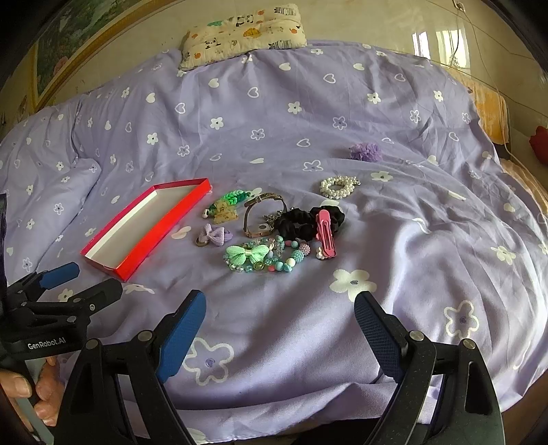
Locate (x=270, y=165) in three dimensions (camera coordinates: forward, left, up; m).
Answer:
(0.454, 0.019, 0.155)

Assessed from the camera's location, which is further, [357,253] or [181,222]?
[181,222]

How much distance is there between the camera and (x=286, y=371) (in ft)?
0.44

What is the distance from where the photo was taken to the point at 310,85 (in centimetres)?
50.8

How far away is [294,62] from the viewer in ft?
1.63

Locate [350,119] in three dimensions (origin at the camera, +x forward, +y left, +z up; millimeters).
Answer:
(521, -210, 335)

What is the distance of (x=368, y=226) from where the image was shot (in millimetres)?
253

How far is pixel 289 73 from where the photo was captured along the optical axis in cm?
50.7

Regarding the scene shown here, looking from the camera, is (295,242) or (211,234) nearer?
(295,242)

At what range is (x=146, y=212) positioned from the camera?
1.442ft

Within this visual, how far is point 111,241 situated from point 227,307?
1.247 ft

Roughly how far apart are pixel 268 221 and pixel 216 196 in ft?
0.55

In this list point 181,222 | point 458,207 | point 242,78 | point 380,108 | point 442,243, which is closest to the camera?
point 442,243

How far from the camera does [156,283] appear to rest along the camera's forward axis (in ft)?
0.79

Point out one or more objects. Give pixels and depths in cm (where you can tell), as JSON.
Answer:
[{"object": "watch", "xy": [261, 218], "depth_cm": 32.1}, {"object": "purple fluffy hair tie", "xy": [366, 152]}, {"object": "lilac bow", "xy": [215, 236], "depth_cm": 28.2}, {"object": "printed pillow", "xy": [242, 31]}, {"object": "red shallow box", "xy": [161, 223], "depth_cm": 32.6}, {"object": "pink clip", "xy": [326, 232], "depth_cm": 23.6}]

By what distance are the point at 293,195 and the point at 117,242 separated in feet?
1.24

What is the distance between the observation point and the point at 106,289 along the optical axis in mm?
118

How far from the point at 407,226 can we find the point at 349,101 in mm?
472
